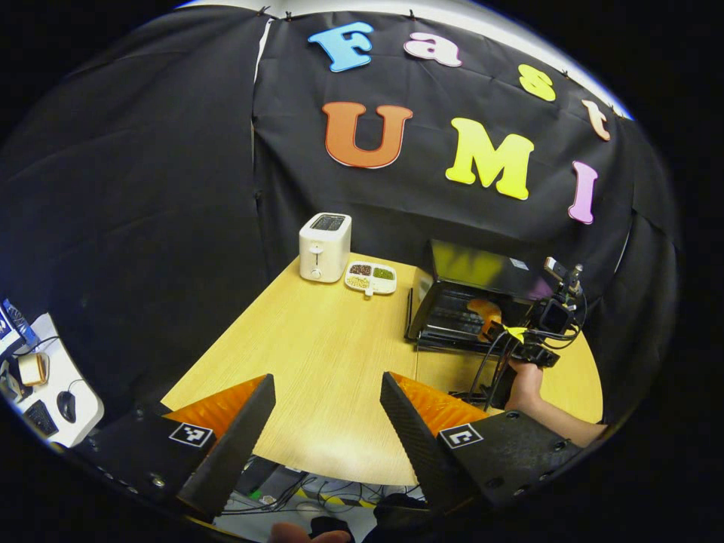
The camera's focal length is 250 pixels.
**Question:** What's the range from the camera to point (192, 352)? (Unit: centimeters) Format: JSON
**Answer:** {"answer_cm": 75.8}

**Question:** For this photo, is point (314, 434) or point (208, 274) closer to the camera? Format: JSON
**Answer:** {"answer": "point (314, 434)"}

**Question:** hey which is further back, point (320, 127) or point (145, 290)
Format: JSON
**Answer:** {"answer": "point (320, 127)"}

